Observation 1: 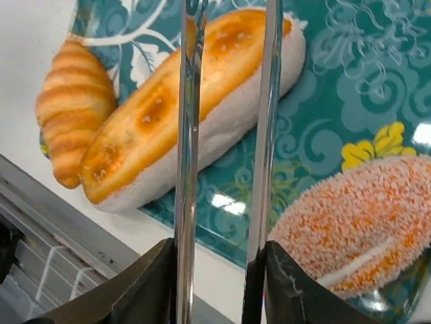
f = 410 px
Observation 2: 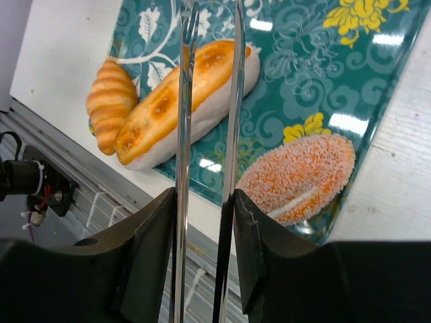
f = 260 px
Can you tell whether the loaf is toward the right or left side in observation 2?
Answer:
left
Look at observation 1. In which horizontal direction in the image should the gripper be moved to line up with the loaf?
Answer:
left
